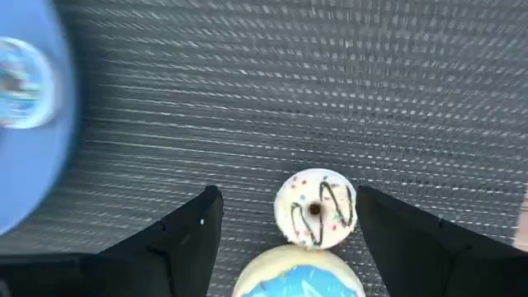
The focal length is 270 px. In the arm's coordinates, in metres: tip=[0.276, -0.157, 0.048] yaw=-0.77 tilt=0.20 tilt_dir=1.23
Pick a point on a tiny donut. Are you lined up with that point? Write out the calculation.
Tiny donut: pixel (317, 209)
Spot straight below the gripper: (289, 163)
Gap right in the image ~ 0.017 m
Gap up in the image ~ -0.024 m
Image right, in the arm's axes = (cos(yaw), sin(yaw)) = (cos(-0.77), sin(-0.77)) = (0.718, -0.696)
Image up, in the arm's axes = (-sin(yaw), cos(yaw)) = (0.696, 0.718)
Move = gap right * image right + gap up * image up = 0.017 * (0.718, -0.696) + (-0.024) * (0.696, 0.718) = (-0.004, -0.029) m
New position = tip + move = (0.276, -0.157) + (-0.004, -0.029) = (0.272, -0.186) m
Distance to move = sqrt((-0.004)**2 + (-0.029)**2) = 0.029 m
Lined up (within 0.02 m)? 0.029 >= 0.02, so no
